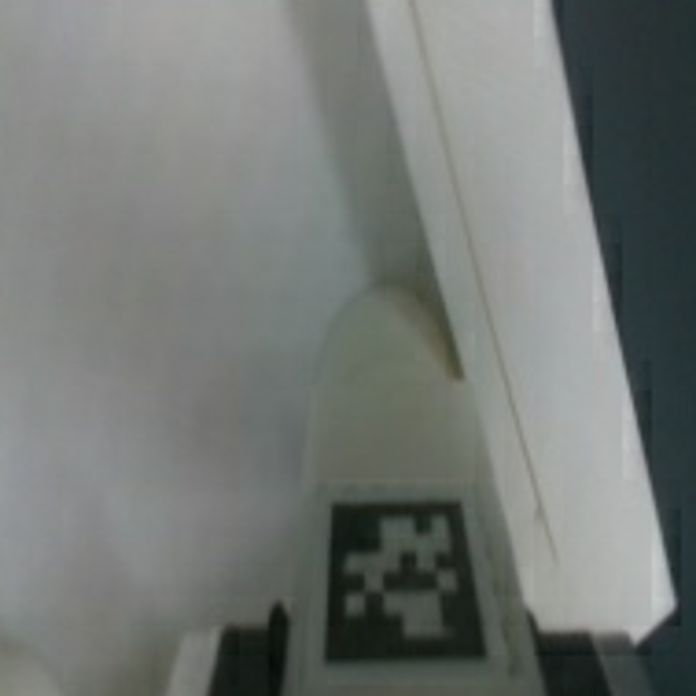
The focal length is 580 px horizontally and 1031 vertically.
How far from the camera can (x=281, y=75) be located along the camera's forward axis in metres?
0.12

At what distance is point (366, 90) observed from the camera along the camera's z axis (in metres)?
0.13

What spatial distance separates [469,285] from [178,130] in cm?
6.6

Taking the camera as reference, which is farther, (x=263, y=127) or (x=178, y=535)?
(x=178, y=535)

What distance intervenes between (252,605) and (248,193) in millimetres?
61

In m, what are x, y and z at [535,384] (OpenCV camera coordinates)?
(0.036, 0.004, 0.112)

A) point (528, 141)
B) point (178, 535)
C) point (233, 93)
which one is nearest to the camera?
point (528, 141)

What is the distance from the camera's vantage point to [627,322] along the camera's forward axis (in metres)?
0.14

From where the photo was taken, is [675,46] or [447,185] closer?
[447,185]

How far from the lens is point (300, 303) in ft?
0.45

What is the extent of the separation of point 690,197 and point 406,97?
0.08 meters

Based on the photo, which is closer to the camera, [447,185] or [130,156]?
[447,185]

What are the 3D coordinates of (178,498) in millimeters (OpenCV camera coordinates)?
(-42, 21, 146)

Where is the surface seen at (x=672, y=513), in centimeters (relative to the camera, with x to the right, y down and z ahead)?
(8.5, 2.5, 15.1)

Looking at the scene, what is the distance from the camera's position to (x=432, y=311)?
0.438ft

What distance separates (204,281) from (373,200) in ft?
0.13

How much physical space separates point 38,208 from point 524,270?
0.10m

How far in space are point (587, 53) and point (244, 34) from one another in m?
0.07

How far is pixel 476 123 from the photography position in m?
0.10

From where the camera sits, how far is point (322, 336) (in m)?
0.14

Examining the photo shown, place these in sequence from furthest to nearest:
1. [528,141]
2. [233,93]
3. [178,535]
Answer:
[178,535] → [233,93] → [528,141]

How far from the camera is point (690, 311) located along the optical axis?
13.9 cm

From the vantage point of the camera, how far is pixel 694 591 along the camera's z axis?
0.16 m
